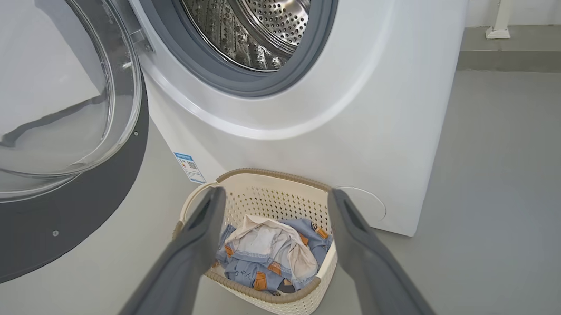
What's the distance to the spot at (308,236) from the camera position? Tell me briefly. Along the camera's viewing axis, the spot at (308,236) is 49.4 centimetres out.
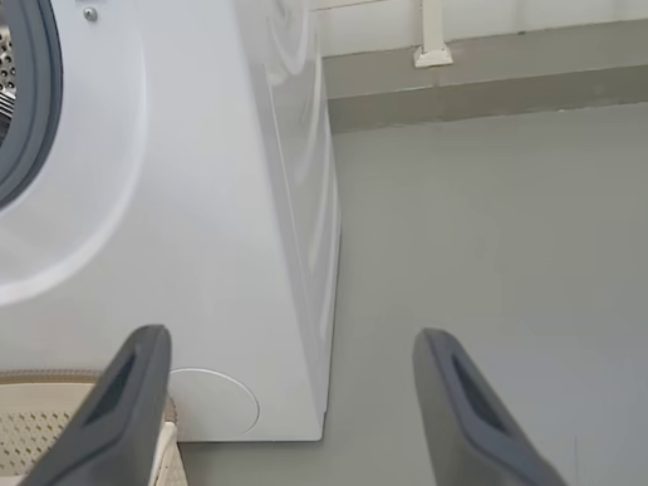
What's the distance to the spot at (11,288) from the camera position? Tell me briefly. Along the camera's viewing axis, the spot at (11,288) is 50.0 centimetres out.
